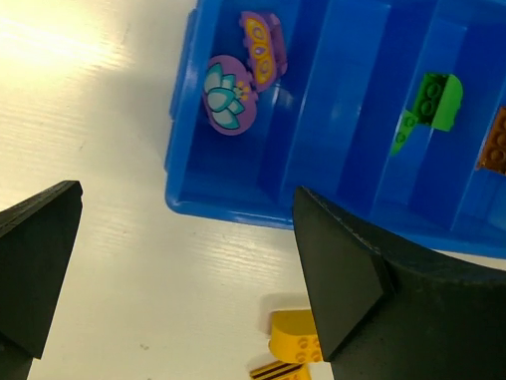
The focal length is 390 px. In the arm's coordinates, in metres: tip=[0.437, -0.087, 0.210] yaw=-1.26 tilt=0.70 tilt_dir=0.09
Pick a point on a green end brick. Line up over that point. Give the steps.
Green end brick: pixel (437, 103)
Spot straight below the gripper: (153, 124)
Error right in the picture ≈ 0.248 m
Error up in the picture ≈ 0.019 m
Picture right, in the arm's axes = (cos(yaw), sin(yaw)) = (cos(-1.26), sin(-1.26)) = (0.306, -0.952)
Picture up, in the arm's axes = (-sin(yaw), cos(yaw)) = (0.952, 0.306)
Move = error right × picture right + error up × picture up = 0.248 × (0.306, -0.952) + 0.019 × (0.952, 0.306) = (0.094, -0.230) m
Goal = tip + move = (0.437, -0.087) + (0.094, -0.230) = (0.531, -0.317) m
Distance to move = √(0.094² + (-0.230)²) = 0.248 m
Lined up to begin with (within 0.02 m)? 0.248 ≥ 0.02, so no
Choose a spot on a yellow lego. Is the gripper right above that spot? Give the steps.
Yellow lego: pixel (294, 344)
Spot straight below the gripper: (153, 124)
Error right in the picture ≈ 0.127 m
Error up in the picture ≈ -0.209 m
Picture right, in the arm's axes = (cos(yaw), sin(yaw)) = (cos(-1.26), sin(-1.26)) = (0.306, -0.952)
Picture up, in the arm's axes = (-sin(yaw), cos(yaw)) = (0.952, 0.306)
Move = error right × picture right + error up × picture up = 0.127 × (0.306, -0.952) + (-0.209) × (0.952, 0.306) = (-0.160, -0.185) m
Goal = tip + move = (0.437, -0.087) + (-0.160, -0.185) = (0.277, -0.272) m
Distance to move = √((-0.160)² + (-0.185)²) = 0.245 m
Lined up (within 0.02 m)? 0.245 ≥ 0.02, so no
